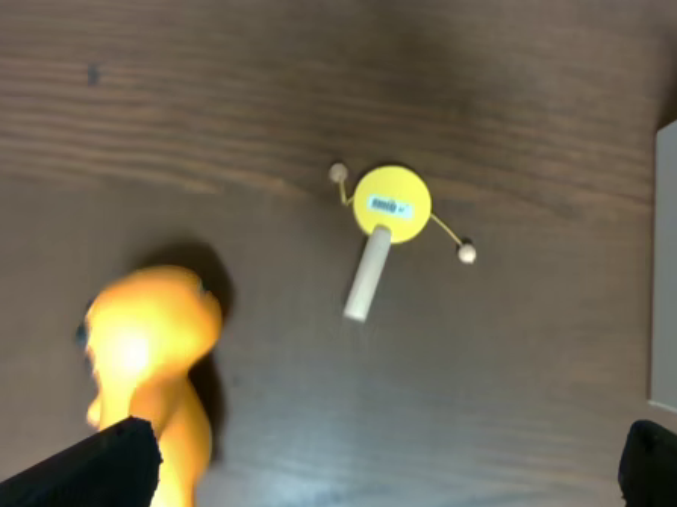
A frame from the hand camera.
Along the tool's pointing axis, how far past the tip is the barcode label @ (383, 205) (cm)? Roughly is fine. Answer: 23 centimeters.
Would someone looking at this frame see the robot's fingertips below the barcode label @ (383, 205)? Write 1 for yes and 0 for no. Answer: 1.
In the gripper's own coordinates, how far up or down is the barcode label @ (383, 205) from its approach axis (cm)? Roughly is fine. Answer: Down: 3 centimeters.
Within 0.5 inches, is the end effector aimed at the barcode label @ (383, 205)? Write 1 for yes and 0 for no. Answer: 0
